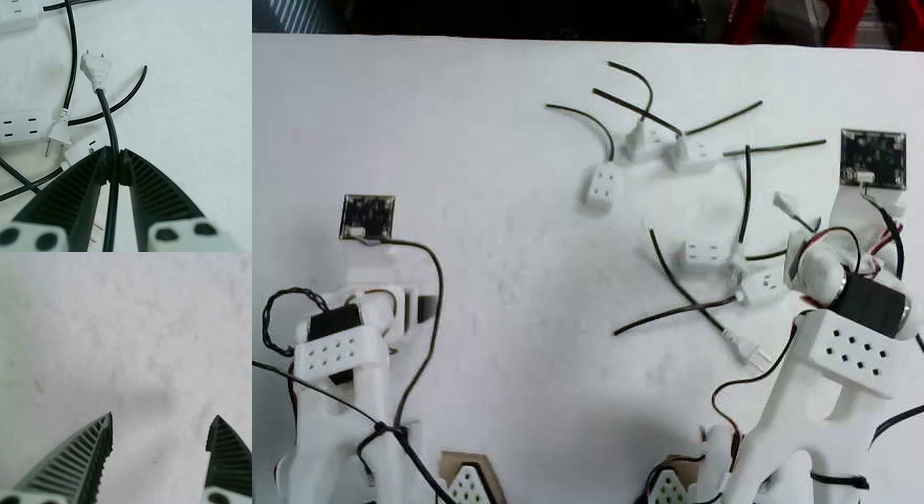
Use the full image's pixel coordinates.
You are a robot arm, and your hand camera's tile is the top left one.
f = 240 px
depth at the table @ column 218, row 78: 11 inches
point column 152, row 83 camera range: 10 inches
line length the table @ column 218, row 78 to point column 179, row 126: 3 inches
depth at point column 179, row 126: 10 inches
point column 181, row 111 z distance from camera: 10 inches
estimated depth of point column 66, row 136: 9 inches
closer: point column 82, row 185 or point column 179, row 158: point column 82, row 185
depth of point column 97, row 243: 9 inches
